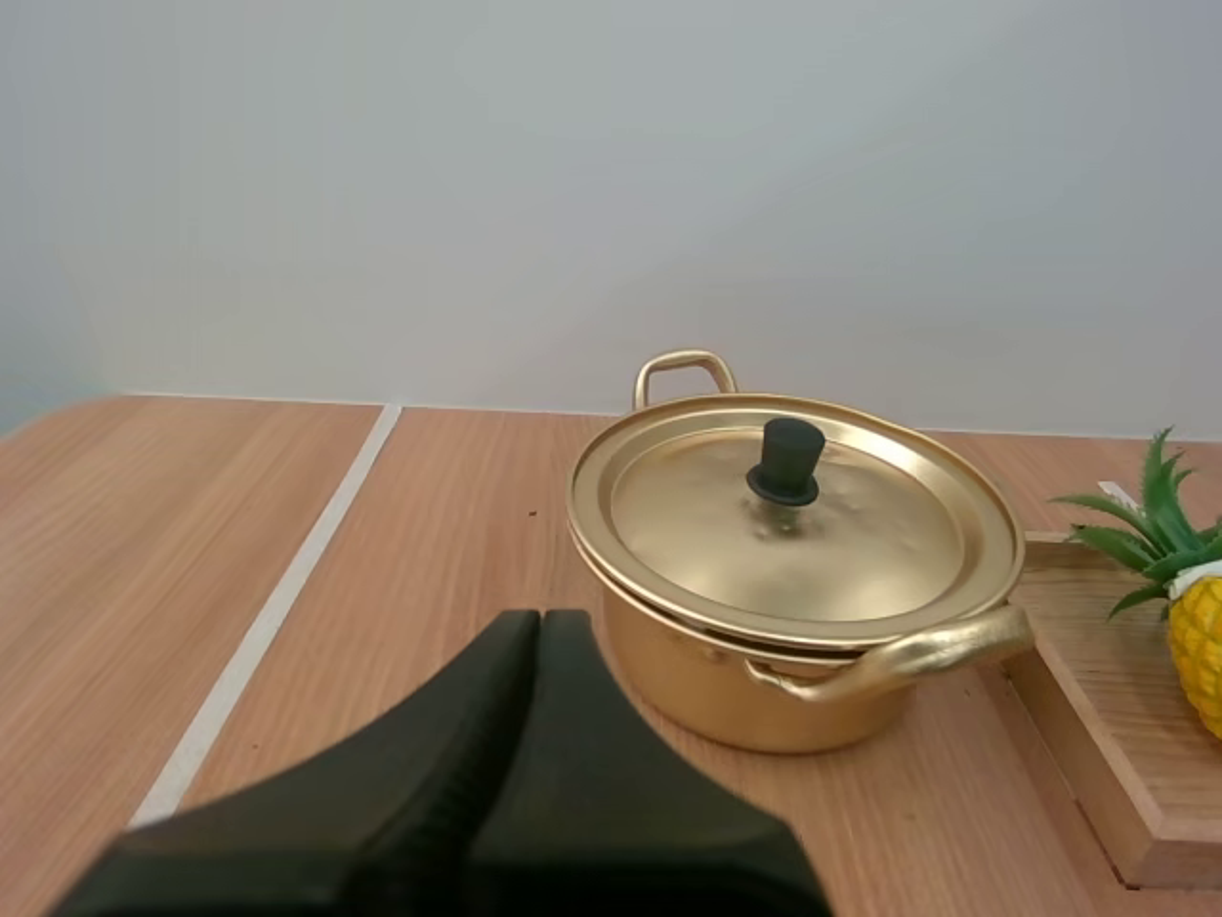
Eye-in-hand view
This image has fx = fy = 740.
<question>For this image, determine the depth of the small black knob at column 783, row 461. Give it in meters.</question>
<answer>approximately 0.272 meters</answer>
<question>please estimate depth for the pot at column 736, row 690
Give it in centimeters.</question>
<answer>approximately 24.6 centimeters</answer>
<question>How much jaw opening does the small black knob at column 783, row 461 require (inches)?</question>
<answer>approximately 0.8 inches</answer>
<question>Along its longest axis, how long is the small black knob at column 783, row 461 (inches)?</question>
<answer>approximately 1.2 inches</answer>
